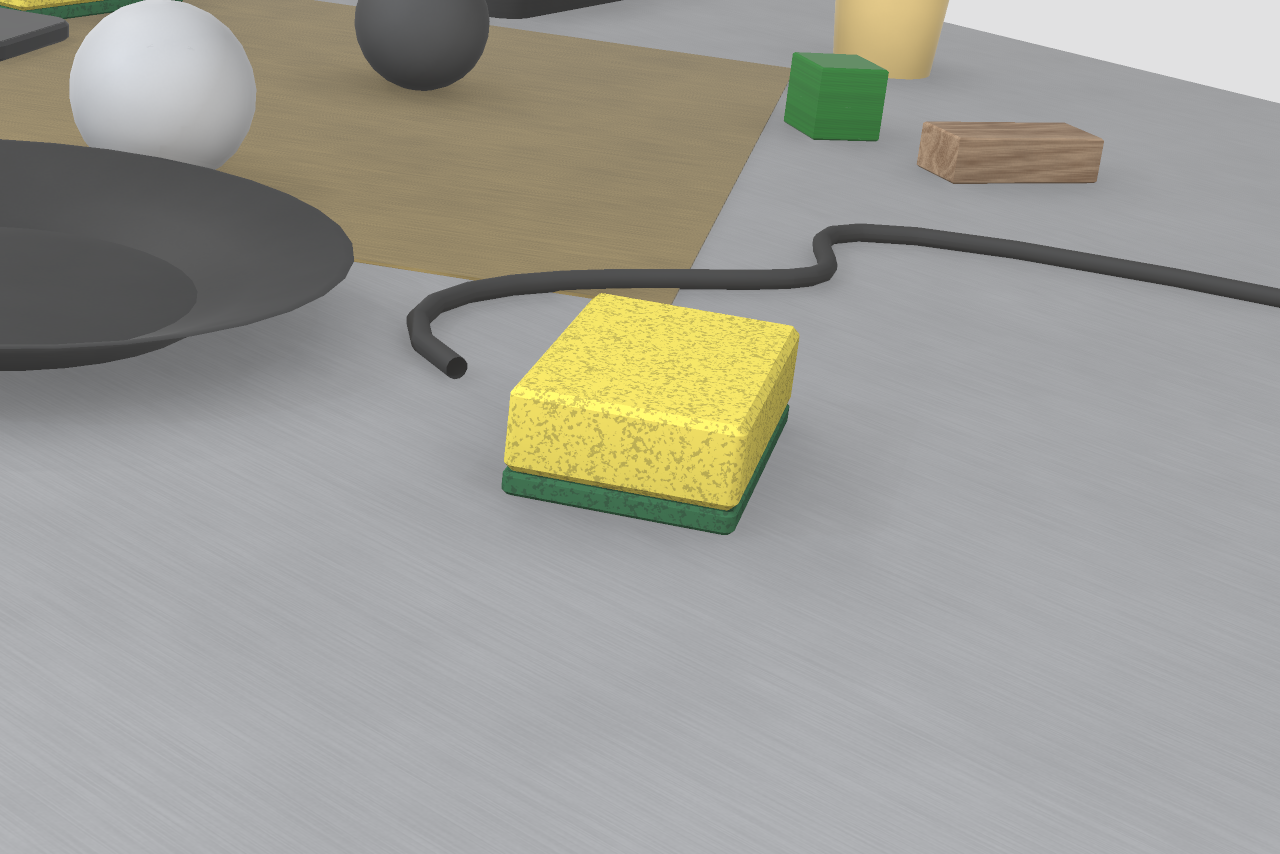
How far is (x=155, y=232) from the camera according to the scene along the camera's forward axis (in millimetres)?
687

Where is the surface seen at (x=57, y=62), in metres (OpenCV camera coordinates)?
(-0.241, -0.151, 0.921)

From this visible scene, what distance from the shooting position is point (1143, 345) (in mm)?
718

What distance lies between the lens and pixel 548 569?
0.502 meters

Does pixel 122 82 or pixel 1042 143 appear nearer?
pixel 122 82

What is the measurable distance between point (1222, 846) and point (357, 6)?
617mm

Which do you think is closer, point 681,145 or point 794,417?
point 794,417

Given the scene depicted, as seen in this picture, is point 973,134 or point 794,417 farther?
point 973,134

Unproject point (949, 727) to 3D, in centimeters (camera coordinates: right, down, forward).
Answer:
(6.3, 6.1, 45.1)

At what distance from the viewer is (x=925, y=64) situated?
1106 millimetres

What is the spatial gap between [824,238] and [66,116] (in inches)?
11.48

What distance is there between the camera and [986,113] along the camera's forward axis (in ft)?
3.426

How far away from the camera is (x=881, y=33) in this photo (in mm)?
1090

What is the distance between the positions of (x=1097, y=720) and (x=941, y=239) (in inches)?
14.25

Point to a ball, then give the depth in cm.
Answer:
(163,84), 72.5 cm

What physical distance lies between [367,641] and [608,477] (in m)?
0.094

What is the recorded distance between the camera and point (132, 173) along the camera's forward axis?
0.712 m

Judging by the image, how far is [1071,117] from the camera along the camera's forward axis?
1058 millimetres
